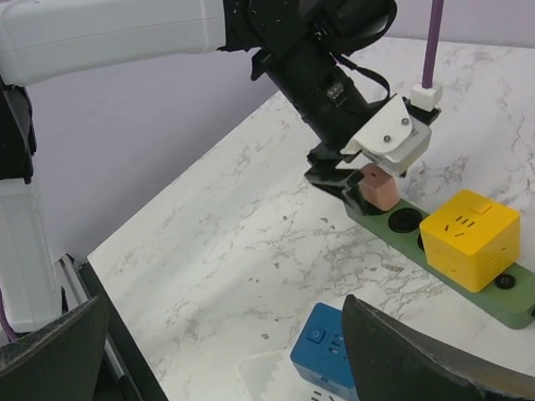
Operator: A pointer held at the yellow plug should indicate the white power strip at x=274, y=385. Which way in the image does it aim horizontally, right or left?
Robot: left
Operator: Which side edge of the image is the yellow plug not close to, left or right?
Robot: left
